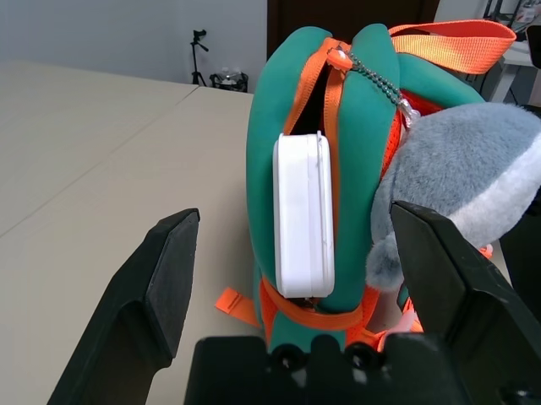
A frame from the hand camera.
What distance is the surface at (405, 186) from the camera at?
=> It's about 0.140 m away.
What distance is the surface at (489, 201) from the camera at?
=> It's about 0.124 m away.
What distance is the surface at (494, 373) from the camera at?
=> It's about 0.070 m away.
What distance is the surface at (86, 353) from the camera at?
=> It's about 0.064 m away.
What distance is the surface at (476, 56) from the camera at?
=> It's about 0.182 m away.
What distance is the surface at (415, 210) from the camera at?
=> It's about 0.107 m away.
